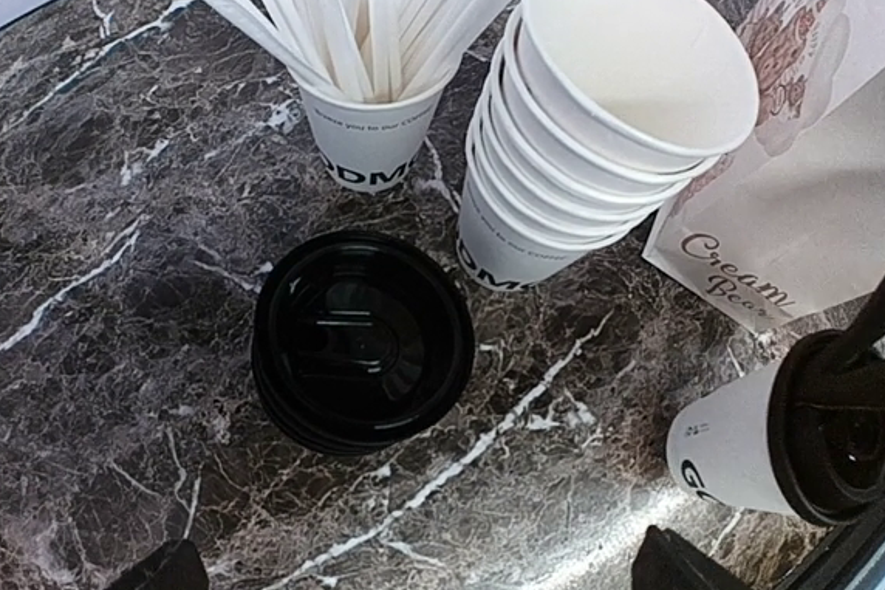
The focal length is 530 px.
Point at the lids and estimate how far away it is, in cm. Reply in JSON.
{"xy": [362, 341], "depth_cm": 22.1}
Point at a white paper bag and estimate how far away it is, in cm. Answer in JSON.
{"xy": [809, 150], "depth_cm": 18.8}
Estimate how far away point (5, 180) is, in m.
0.32
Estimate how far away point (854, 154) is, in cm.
17.2
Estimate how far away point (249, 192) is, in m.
0.33
